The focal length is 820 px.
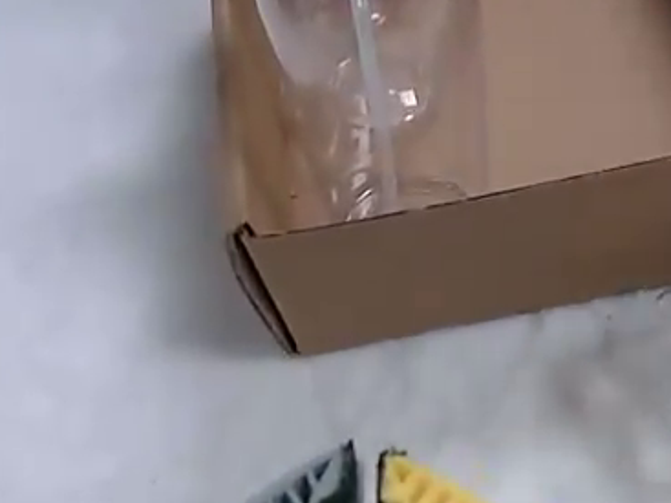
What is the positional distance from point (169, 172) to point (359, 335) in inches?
3.64

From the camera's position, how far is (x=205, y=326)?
0.739 ft

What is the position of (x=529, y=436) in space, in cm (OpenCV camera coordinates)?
(4.5, 4.3, 18.7)

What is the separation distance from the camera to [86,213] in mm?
260

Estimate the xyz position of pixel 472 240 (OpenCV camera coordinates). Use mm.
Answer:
(29, -2, 176)

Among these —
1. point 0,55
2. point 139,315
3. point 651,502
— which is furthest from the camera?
point 0,55

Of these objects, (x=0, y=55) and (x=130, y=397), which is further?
(x=0, y=55)

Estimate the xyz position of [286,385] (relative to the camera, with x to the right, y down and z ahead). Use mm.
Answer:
(-12, 34, 209)

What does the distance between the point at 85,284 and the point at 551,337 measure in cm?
13.2

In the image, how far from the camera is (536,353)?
19.9 centimetres

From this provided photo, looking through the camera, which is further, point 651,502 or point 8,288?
point 8,288

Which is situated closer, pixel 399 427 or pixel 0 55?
pixel 399 427

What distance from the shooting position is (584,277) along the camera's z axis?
19.5 centimetres

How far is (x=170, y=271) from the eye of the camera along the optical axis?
23.9cm

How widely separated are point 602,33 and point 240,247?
0.157 meters

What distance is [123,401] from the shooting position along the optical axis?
21.6 centimetres

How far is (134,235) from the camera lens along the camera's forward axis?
0.250 meters

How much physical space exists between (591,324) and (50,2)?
0.241 metres

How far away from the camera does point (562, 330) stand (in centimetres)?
20.2

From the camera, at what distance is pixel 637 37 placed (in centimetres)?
25.9

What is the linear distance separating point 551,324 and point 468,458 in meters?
0.041

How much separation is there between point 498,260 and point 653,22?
12.7cm

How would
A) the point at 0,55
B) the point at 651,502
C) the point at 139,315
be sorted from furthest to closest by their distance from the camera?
1. the point at 0,55
2. the point at 139,315
3. the point at 651,502
